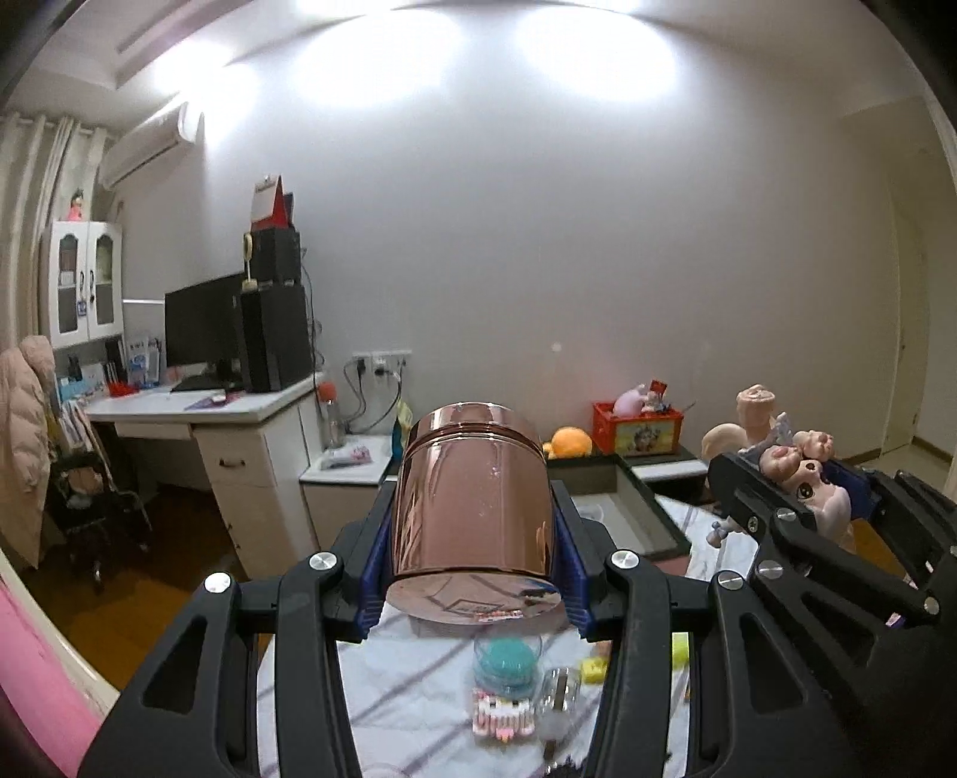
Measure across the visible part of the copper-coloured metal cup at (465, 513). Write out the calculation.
Real size ≈ 4.1 cm
Edge pixels: (393, 519), (552, 506)
Size in pixels = √((552 − 393)² + (519 − 506)²) = 160 px
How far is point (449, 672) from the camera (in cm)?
23.8
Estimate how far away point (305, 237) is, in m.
1.321
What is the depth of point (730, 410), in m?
1.454
